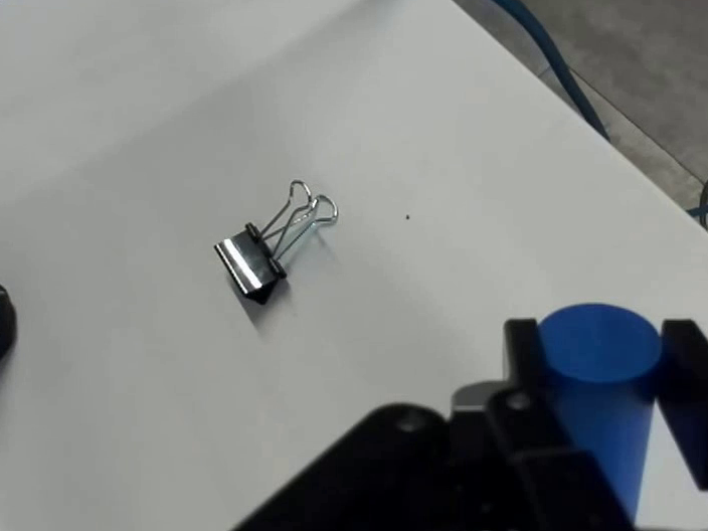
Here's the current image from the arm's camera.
[request] Find the distance between the binder clip seen at column 250, row 262 and the camera. (in centimeters) Leave out the unit.
[reply] 34.9
[request] What distance is there between pixel column 392, row 34 and the binder clip seen at column 250, row 262? (in centimeters) Leave out the unit.
[reply] 13.2
[request] Check the photo: how much farther is pixel column 374, row 108 than pixel column 670, row 251? (in centimeters) Leave out the unit.
[reply] 9.6
[request] How far into the scene is pixel column 79, row 41, counting from the camera? (in centimeters) Leave out the unit.
[reply] 49.2
[request] So how far is pixel column 499, row 47 from pixel column 99, row 48? (in centimeters) Leave out the unit.
[reply] 26.4
